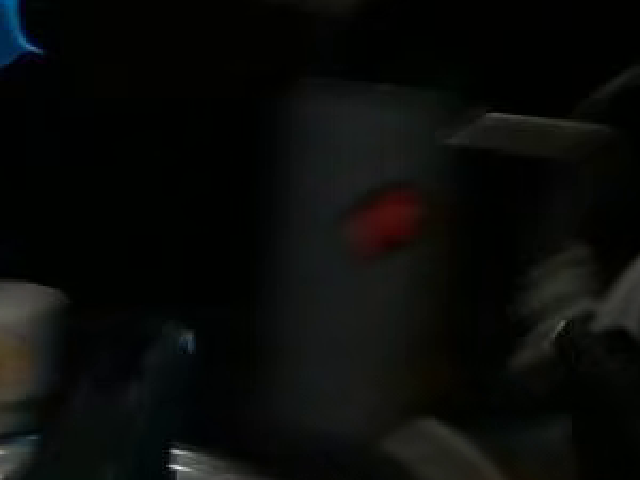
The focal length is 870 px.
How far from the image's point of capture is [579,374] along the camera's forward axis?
10.0 centimetres

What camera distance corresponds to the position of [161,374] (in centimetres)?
9.3

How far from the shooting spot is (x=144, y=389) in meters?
0.088

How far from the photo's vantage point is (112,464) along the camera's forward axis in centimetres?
7.7

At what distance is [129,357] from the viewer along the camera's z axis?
9.3cm

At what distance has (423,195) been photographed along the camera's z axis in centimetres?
57.5

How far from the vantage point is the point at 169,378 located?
94 mm

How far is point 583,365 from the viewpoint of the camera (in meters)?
0.099
